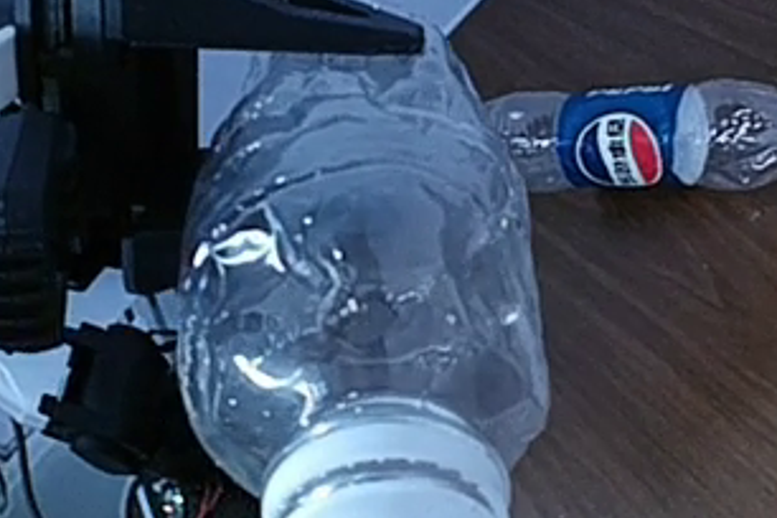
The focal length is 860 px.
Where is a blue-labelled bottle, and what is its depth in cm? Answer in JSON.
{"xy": [714, 133], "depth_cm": 44.4}
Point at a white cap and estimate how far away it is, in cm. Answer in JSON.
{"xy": [387, 509], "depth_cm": 9.1}
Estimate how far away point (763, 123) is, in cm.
42.8
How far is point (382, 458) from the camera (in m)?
0.098
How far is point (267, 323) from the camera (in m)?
0.133
